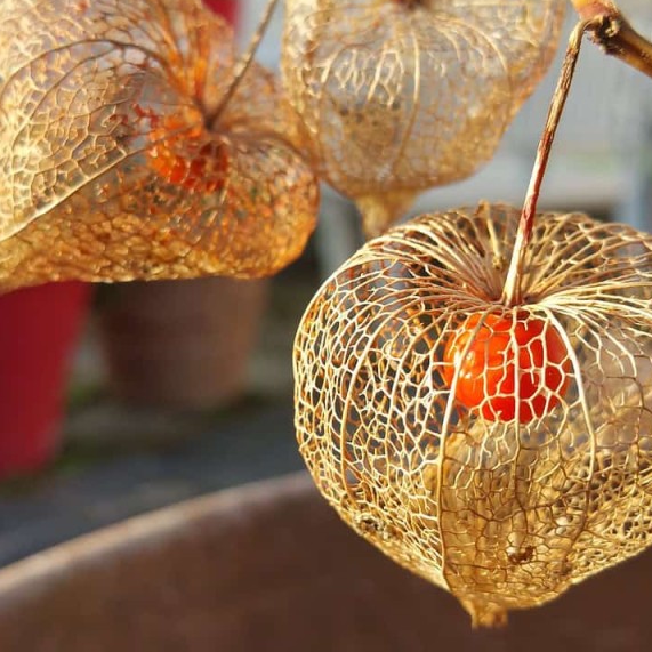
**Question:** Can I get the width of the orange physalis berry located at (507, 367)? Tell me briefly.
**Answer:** 0.5 in, roughly.

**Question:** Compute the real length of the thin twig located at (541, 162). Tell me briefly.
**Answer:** Maybe 1.1 in.

